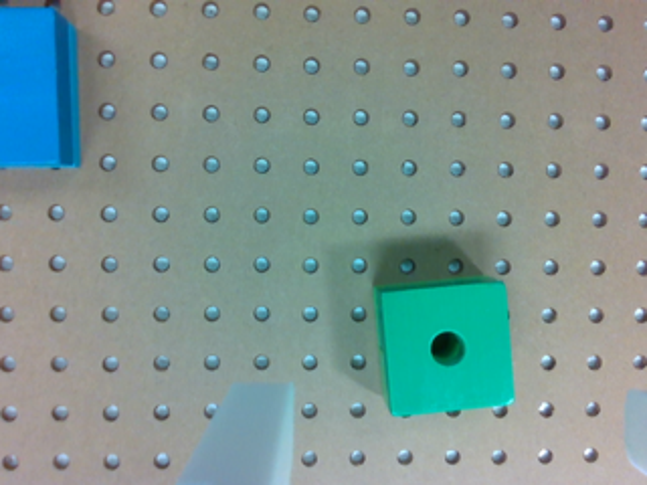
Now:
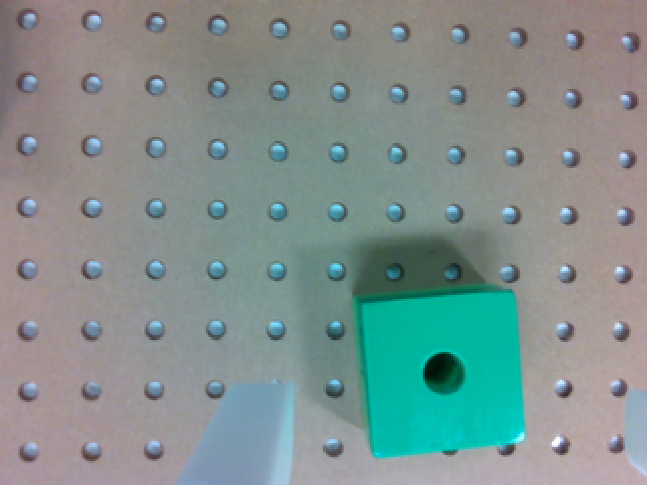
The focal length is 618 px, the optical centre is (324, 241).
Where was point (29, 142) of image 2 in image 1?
[108, 160]
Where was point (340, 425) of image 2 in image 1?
[363, 392]
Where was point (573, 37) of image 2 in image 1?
[555, 69]
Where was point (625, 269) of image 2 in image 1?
[600, 263]
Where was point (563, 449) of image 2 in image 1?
[548, 413]
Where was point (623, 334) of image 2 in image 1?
[598, 317]
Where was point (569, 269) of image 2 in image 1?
[552, 263]
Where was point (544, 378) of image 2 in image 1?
[532, 354]
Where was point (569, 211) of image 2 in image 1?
[552, 215]
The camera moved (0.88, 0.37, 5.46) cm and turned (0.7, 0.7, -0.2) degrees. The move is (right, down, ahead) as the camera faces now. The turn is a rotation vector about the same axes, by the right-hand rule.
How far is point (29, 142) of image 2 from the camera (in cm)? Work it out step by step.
Same point in image 1: (108, 160)
Lens distortion: small
With the camera's turn undone = (108, 160) rotated by (-0.7, -0.7, 0.2) degrees = (100, 167)
Parallax in x = 100 - 29 = 71 px
Pixels from centre = 100 - 324 = -224 px
Depth = (focal length * move right - pixels from centre * move ahead) / parallax = (618 * 0.88 - (-224) * 5.46) / 71 = (543.84 - (-1223.04)) / 71 = 1766.88 / 71 = 24.9 cm
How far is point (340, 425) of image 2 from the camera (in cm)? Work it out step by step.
Same point in image 1: (363, 392)
Lens distortion: small
With the camera's turn undone = (363, 392) rotated by (-0.7, -0.7, 0.2) degrees = (355, 400)
Parallax in y = 400 - 425 = -25 px
Pixels from centre = 400 - 241 = 159 px
Depth = (focal length * move down - pixels from centre * move ahead) / parallax = (618 * 0.37 - 159 * 5.46) / (-25) = (228.66 - 868.14) / (-25) = -639.48 / (-25) = 25.6 cm
